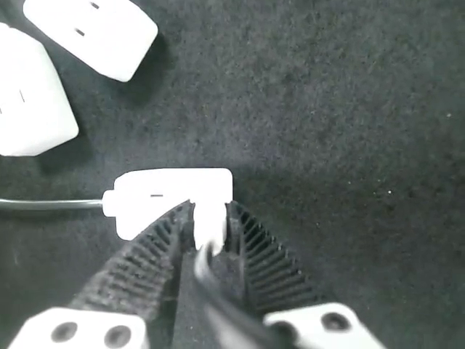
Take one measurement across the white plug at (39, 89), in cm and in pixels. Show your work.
Physical size ≈ 4.9 cm
Edge pixels: (39, 43), (39, 153)
Size in the image = 153 - 43 = 110 px
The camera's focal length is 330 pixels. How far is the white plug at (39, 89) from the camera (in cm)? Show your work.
Distance from the camera = focal length · physical size / size in the image = 330 · 4.9 / 110 = 14.7 cm
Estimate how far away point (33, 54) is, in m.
0.14
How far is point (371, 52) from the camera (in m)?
0.14
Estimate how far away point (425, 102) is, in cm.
13.7
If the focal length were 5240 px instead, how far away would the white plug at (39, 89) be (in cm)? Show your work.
Distance from the camera = focal length · physical size / size in the image = 5240 · 4.9 / 110 = 233.4 cm
